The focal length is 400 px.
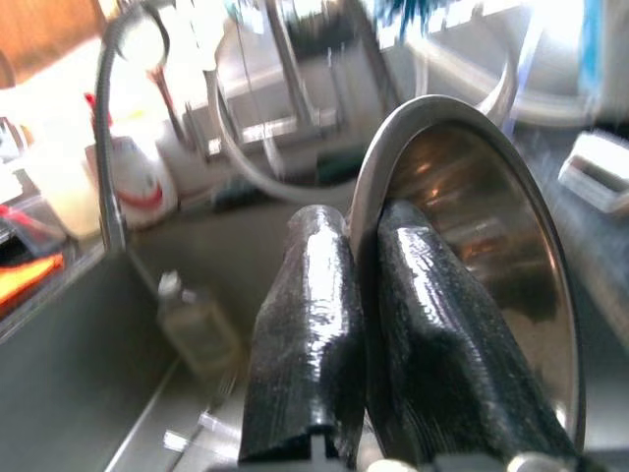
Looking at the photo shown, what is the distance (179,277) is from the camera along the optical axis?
0.56 meters

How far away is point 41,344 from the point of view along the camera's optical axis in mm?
435

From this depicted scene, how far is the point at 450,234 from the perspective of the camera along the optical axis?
162mm

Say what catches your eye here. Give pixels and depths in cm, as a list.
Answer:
- steel lid [517,278]: 17.0 cm

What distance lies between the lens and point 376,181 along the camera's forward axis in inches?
3.67

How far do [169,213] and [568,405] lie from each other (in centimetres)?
51.0

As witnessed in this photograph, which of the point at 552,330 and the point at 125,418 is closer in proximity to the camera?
the point at 552,330

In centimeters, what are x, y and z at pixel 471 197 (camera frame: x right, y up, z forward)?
(6.5, 1.4, 16.1)

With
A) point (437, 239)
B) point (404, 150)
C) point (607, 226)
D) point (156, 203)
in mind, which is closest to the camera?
point (437, 239)

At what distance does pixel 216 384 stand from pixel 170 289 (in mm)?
152

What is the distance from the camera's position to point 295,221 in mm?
85

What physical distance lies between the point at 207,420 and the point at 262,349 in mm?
505

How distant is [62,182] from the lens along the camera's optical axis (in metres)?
0.57

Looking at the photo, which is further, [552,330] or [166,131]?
[166,131]

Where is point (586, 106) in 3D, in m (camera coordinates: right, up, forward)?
(0.234, 0.107, 0.335)

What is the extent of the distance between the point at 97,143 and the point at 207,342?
30.2cm

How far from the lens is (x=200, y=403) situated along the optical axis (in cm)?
52.2

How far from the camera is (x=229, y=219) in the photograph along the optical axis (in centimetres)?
50.0
